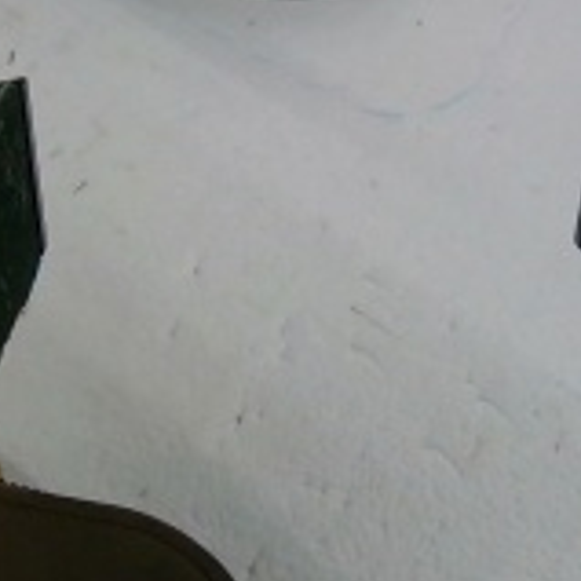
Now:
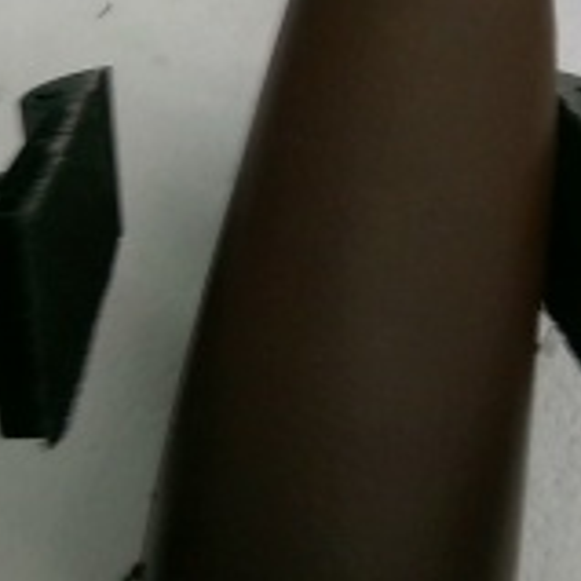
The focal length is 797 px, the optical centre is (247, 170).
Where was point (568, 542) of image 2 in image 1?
out of view
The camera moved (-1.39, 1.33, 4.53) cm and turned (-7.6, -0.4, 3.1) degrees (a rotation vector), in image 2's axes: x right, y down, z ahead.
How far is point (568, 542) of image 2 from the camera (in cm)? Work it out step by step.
Match in image 1: out of view, so can't triangulate
Depth by eye ≈ 12.8 cm
